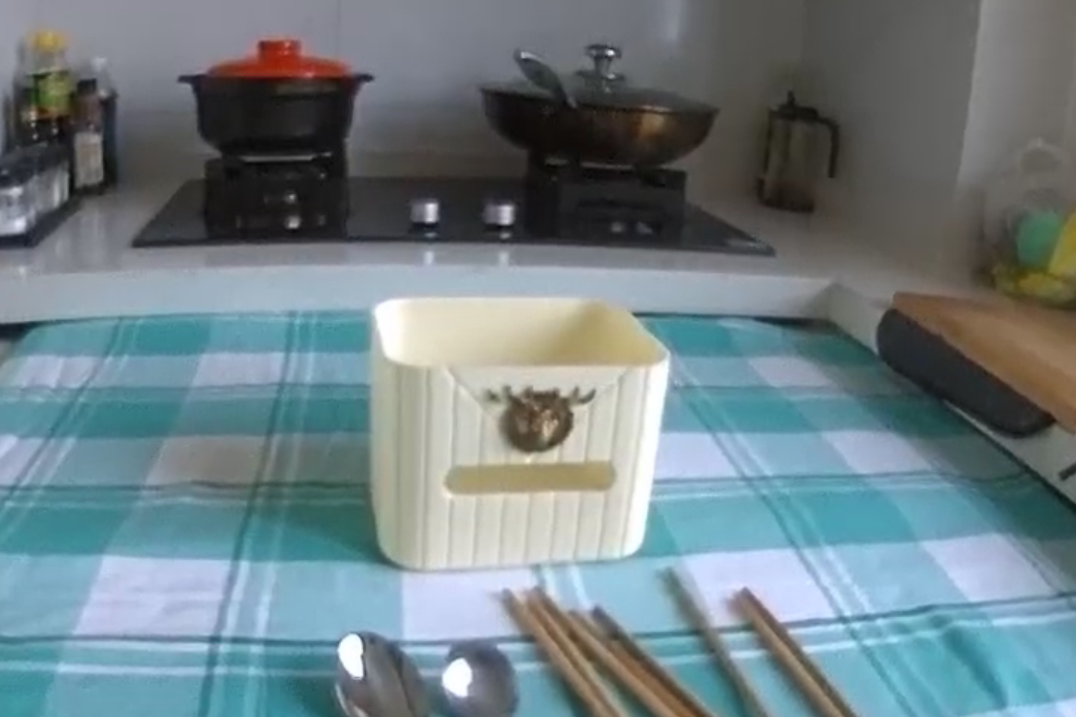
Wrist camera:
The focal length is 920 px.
Question: The wooden board near (x=1052, y=357) and the cream utensil box near (x=513, y=418): which one is nearer to the camera?
Answer: The cream utensil box is nearer the lens.

Question: Ignore everything else; how wide is the cream utensil box near (x=513, y=418)? Use cm.
Answer: About 15.8 centimeters.

Question: Depth reading at the red-lidded pot? Use cm.
Answer: 100.6 centimeters from the camera.

